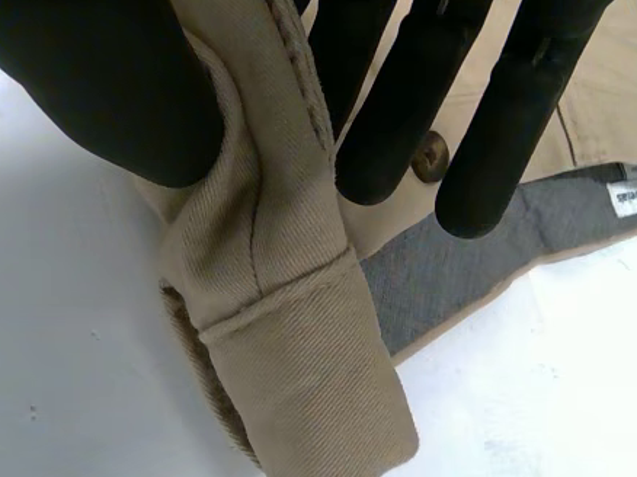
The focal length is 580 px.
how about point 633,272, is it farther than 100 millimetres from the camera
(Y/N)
Y

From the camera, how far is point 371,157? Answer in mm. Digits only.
132

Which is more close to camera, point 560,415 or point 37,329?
point 37,329

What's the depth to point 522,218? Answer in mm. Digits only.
239

